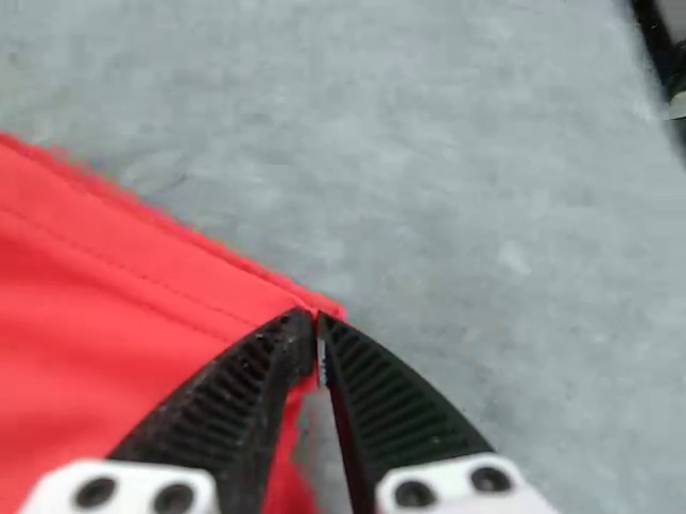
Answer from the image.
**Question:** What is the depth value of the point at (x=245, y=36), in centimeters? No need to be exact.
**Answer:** 14

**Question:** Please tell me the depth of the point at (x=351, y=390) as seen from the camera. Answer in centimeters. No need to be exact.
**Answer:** 10

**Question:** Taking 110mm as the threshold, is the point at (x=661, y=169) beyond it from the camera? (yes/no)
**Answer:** yes

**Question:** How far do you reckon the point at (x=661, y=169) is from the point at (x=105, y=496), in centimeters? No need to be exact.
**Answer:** 23

